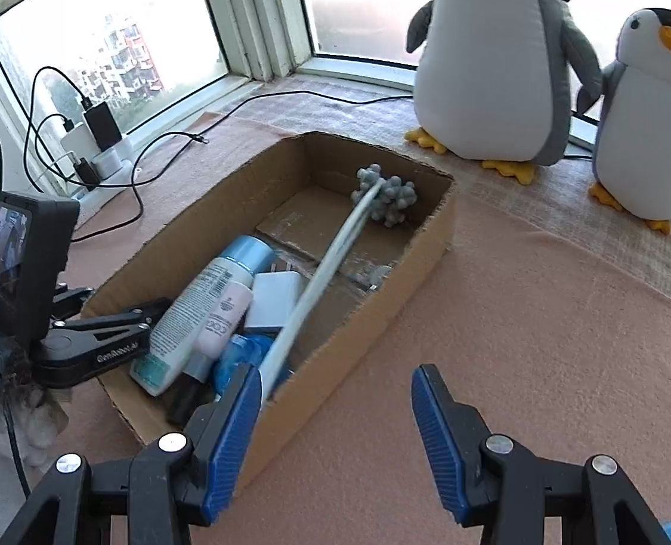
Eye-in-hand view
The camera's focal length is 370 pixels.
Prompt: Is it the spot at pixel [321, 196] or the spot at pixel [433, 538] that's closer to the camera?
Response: the spot at pixel [433, 538]

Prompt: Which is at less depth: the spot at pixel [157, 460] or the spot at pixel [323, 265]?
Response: the spot at pixel [157, 460]

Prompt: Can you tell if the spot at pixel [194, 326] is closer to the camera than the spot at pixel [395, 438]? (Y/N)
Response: N

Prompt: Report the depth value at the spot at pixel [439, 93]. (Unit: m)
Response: roughly 0.332 meters

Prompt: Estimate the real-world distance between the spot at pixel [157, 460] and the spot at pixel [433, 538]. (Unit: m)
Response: roughly 0.172 meters

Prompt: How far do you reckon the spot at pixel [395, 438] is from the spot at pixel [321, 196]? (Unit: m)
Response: roughly 0.231 meters

